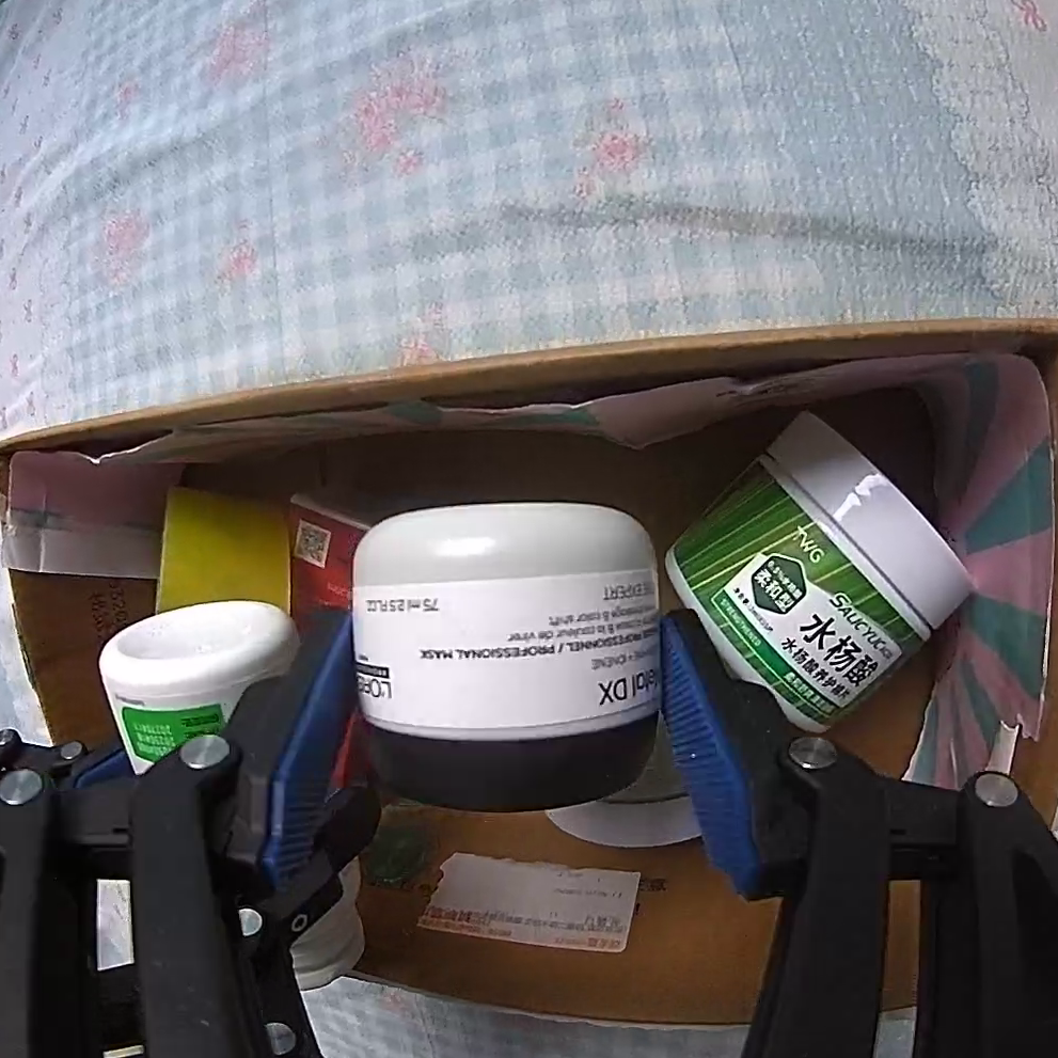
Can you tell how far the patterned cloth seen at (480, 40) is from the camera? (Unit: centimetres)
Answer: 20.9cm
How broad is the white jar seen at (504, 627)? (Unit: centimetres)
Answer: 4.9cm
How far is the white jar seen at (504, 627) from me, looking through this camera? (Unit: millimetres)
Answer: 95mm
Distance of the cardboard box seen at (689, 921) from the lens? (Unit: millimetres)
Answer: 147mm
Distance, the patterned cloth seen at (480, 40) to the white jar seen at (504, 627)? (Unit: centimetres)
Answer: 21.4cm
